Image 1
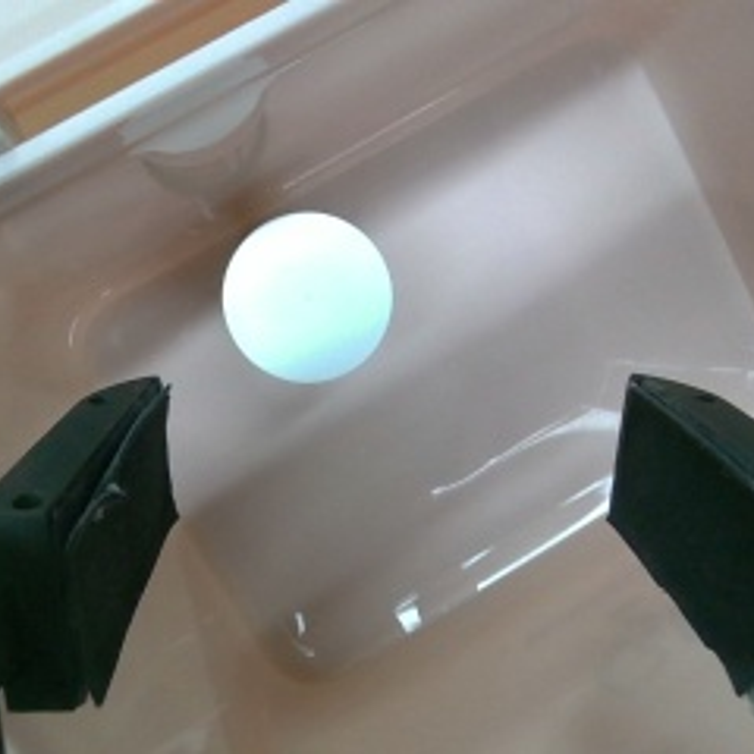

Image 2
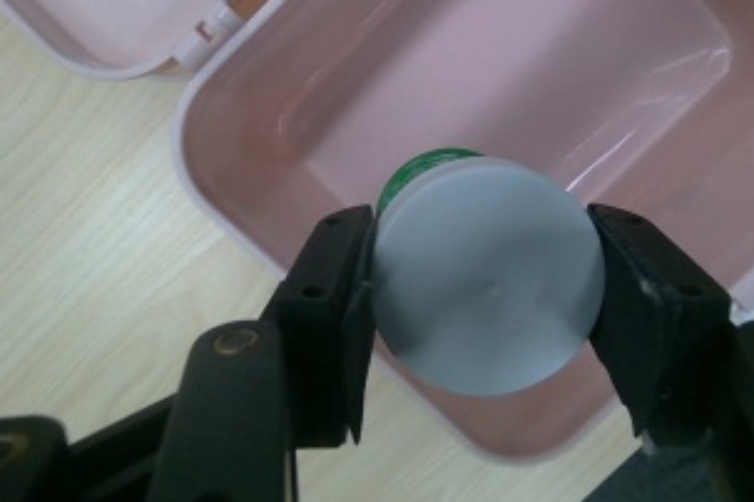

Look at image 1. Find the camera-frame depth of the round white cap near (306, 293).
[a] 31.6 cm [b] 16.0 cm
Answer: [b] 16.0 cm
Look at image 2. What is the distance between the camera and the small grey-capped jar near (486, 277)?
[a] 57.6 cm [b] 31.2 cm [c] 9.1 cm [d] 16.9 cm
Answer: [c] 9.1 cm
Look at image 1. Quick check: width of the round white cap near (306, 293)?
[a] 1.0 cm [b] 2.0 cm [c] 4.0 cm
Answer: [c] 4.0 cm
